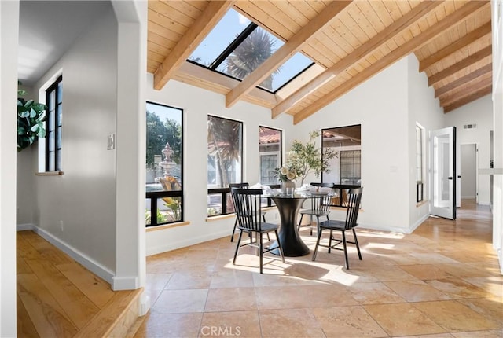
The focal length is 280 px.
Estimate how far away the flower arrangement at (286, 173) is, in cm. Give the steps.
Edge pixels: (274, 172), (297, 172)
Real size ≈ 30.0 cm
Size in the image = 297 - 274 = 23 px
Distance = focal length × real size / size in the image = 280 × 30.0 / 23 = 365.2 cm
